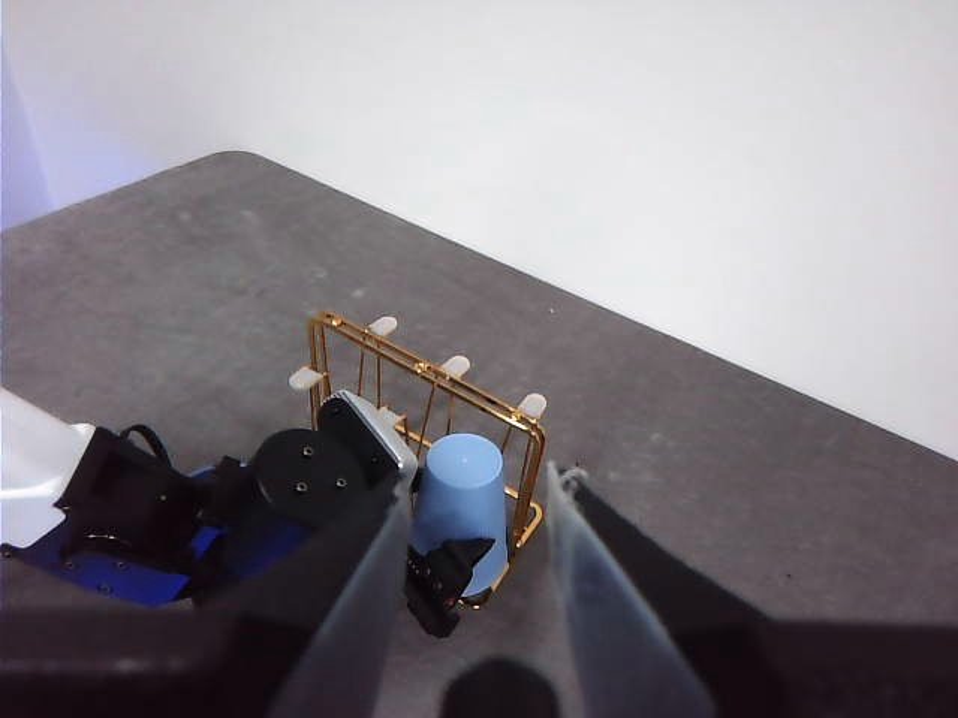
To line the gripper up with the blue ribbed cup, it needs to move 0.016 meters to the left.
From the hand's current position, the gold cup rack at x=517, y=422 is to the right.
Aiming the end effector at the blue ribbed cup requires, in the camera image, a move down.
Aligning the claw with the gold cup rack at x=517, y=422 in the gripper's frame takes 0.021 meters to the right and 0.158 meters down.
